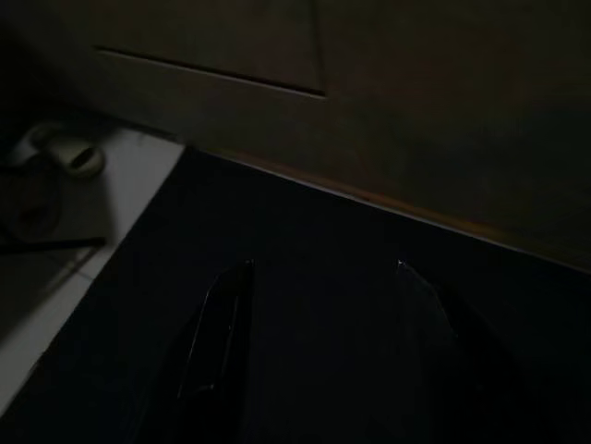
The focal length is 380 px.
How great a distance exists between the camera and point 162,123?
86.1 centimetres

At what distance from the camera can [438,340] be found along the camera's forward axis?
0.283 feet

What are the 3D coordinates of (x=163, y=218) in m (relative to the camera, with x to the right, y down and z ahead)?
(-0.318, 0.008, 0.890)

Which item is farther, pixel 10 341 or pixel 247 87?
pixel 10 341

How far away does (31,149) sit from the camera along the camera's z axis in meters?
1.040

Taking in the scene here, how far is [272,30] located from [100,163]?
28.48 inches

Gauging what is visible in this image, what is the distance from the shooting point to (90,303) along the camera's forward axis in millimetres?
829

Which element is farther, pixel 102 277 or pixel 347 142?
pixel 102 277

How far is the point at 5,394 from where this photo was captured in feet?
2.504

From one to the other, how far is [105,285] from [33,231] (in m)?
0.253

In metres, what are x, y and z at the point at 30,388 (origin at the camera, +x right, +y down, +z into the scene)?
(-0.548, 0.358, 0.761)

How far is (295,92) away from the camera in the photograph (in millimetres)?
551

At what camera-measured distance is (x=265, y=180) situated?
900 millimetres

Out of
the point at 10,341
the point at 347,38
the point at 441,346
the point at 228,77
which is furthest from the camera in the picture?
the point at 10,341

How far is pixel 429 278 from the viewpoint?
0.097m

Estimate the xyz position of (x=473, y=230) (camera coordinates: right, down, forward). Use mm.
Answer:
(342, 30, 715)

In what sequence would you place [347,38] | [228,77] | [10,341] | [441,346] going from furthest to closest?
[10,341] → [228,77] → [347,38] → [441,346]

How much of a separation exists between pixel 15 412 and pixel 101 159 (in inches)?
23.64

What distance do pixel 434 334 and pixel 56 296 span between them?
97.9 centimetres

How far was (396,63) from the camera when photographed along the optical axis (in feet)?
1.414

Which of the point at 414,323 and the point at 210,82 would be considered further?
the point at 210,82

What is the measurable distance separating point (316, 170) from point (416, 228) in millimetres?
246

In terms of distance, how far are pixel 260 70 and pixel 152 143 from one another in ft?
1.905
